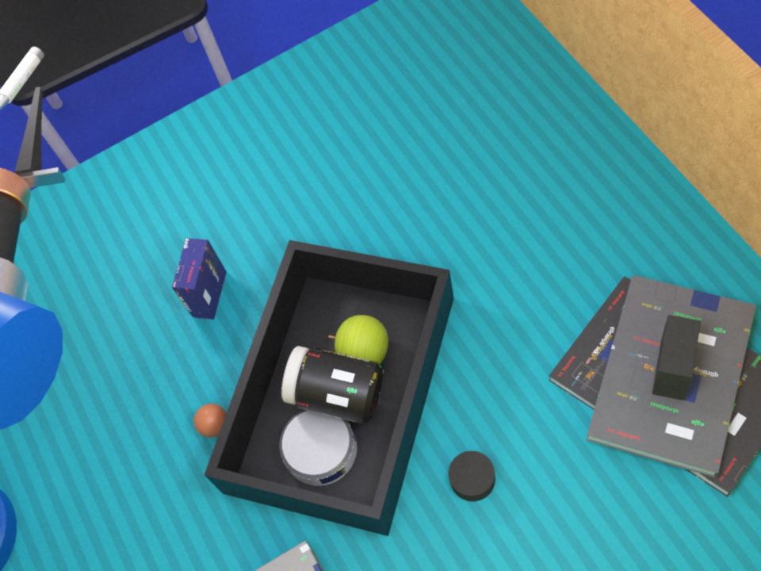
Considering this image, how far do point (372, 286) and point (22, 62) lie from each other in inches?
18.66

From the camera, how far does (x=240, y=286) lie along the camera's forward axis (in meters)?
1.28

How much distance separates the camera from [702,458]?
1.07 metres

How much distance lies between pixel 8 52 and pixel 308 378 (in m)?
1.27

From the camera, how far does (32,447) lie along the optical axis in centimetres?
121.9

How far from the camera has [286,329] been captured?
123.5 centimetres

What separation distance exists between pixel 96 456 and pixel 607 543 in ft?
1.97

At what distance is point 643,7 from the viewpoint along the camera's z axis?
1141mm

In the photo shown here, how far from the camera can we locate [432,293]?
1.21 meters

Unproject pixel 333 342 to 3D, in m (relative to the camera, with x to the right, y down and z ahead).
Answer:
(-0.057, 0.069, 1.226)

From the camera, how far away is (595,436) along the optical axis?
109.8cm

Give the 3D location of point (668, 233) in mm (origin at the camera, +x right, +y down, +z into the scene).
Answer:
(354, -64, 1235)

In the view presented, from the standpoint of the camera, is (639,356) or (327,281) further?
(327,281)

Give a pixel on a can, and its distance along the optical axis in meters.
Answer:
(318,447), 1.130 meters

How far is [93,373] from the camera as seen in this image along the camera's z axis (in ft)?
4.12

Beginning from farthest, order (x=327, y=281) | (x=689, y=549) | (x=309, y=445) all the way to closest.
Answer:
(x=327, y=281), (x=309, y=445), (x=689, y=549)

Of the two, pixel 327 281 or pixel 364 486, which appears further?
pixel 327 281

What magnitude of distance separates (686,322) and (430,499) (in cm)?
33.9
